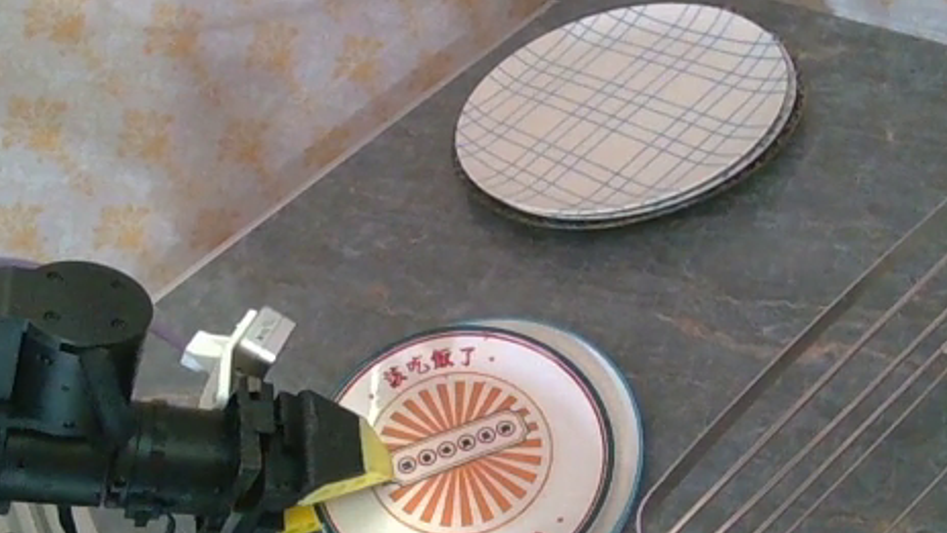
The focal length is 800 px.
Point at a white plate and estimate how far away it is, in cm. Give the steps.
Location: (631, 111)
Edge pixels: (456, 150), (795, 77)
Apparent span = sqrt((795 - 456)^2 + (150 - 77)^2) = 347 px
Actual span: about 25.5 cm
Depth = focal length * actual span / apparent span = 800 * 25.5 / 347 = 58.8 cm
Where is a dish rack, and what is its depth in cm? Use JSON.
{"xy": [880, 464], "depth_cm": 41.4}
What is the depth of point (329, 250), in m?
0.68
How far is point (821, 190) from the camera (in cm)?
54.0
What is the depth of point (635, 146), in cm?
58.9
